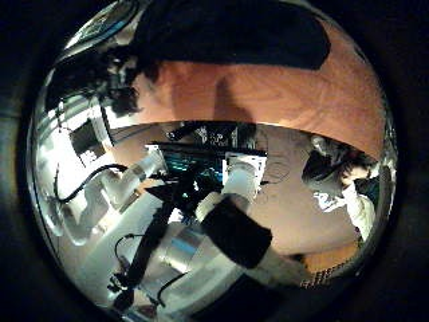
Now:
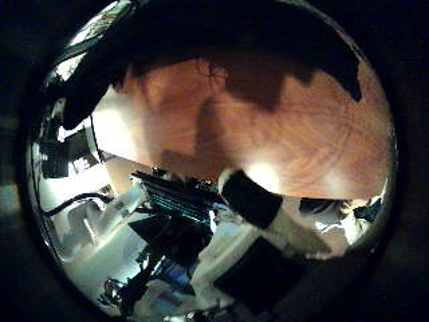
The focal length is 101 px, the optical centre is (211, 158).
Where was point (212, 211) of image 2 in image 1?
[225, 160]
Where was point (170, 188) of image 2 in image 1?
[187, 147]
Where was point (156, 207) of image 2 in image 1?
[170, 172]
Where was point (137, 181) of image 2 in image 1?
[153, 149]
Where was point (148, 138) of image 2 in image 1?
[174, 97]
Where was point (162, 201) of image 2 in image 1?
[178, 164]
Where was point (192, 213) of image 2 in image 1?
[206, 169]
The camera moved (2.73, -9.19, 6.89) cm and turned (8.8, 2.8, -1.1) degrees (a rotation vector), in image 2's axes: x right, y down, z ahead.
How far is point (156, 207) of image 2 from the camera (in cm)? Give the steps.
Same point in image 1: (170, 172)
Lens distortion: too large to triangulate
Estimated depth ≈ 45.3 cm
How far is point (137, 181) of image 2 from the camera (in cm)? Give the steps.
Same point in image 1: (153, 149)
Lens distortion: too large to triangulate
Estimated depth ≈ 41.4 cm
